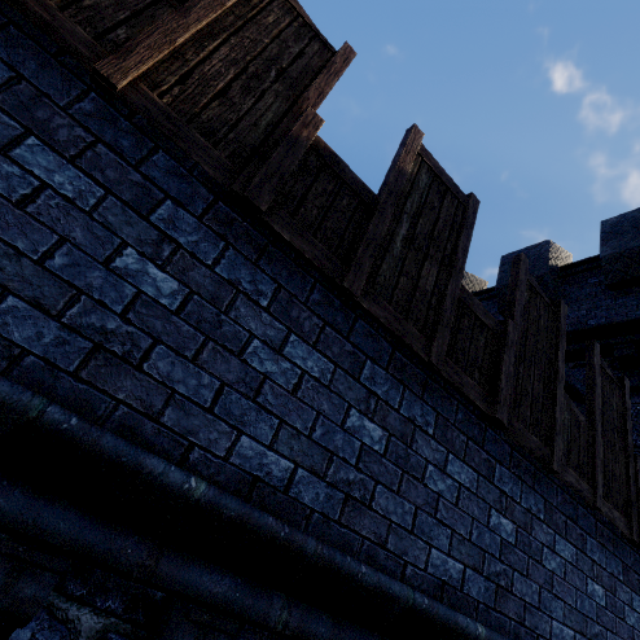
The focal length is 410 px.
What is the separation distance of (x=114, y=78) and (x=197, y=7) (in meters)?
0.96

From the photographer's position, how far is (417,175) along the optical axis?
156 inches

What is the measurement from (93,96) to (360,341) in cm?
244

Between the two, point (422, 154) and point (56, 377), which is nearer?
point (56, 377)

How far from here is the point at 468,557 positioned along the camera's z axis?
3.57 metres

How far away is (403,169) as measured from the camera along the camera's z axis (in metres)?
3.76

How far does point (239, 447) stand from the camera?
257 cm

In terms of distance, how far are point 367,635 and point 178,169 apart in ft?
11.1

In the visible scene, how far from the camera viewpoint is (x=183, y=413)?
95.1 inches

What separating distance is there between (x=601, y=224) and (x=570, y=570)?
7739 millimetres

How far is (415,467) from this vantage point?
3.42 metres

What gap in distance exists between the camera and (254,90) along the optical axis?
2929 mm

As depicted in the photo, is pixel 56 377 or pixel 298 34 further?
pixel 298 34

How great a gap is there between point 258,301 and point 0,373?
1.42 meters

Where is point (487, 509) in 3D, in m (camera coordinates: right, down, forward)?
(1.54, 1.72, 3.86)

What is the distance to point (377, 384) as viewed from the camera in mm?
3368

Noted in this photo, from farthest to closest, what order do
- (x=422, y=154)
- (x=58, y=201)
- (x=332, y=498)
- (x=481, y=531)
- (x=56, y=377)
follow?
(x=422, y=154), (x=481, y=531), (x=332, y=498), (x=58, y=201), (x=56, y=377)

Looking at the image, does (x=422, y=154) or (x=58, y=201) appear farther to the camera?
(x=422, y=154)

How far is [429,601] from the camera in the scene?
123 inches

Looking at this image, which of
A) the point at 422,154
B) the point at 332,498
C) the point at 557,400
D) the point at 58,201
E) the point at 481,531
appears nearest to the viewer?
the point at 58,201

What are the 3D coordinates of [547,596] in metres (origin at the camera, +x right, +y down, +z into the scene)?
(2.21, 2.66, 4.12)

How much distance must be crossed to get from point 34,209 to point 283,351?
1.63 m

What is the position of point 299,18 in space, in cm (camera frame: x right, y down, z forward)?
(-17, -260, 341)
